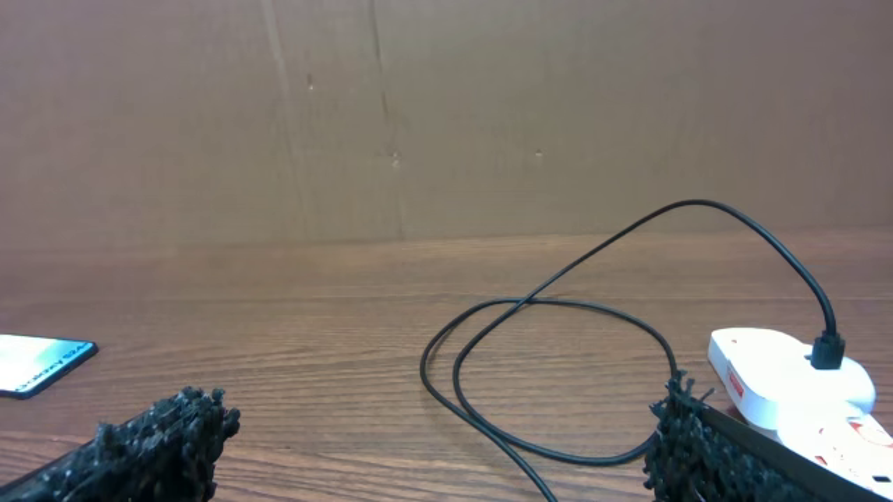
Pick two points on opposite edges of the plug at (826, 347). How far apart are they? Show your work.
Actual size ≈ 2.3 cm
Endpoints: (826, 329), (826, 368)
Size in the image = 368 − 329 = 39 px
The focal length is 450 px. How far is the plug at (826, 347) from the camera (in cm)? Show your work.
Distance from the camera = focal length × actual size / size in the image = 450 × 2.3 / 39 = 26.5 cm
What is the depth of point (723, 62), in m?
0.514
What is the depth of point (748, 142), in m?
0.545
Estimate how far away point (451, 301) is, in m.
0.498
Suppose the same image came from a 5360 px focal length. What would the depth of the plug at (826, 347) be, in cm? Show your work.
Distance from the camera = focal length × actual size / size in the image = 5360 × 2.3 / 39 = 316.1 cm
